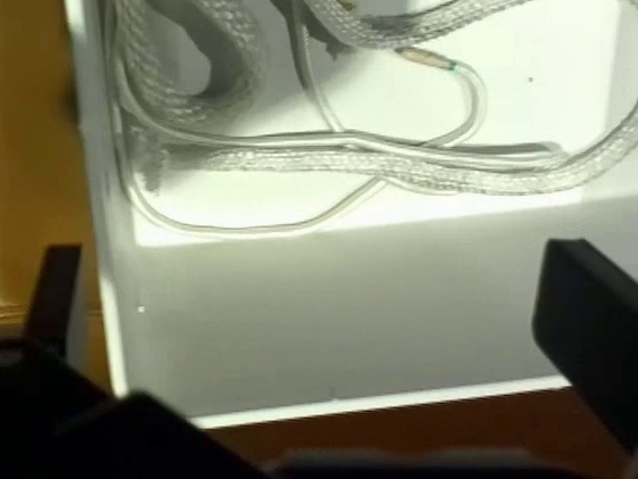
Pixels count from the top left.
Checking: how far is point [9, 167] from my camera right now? 44.1 cm
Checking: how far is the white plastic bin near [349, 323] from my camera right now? 44.6 cm
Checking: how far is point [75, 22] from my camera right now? 28.4 cm
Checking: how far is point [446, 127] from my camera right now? 50.7 cm
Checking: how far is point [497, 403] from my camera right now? 48.3 cm
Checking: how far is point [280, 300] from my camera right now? 46.1 cm
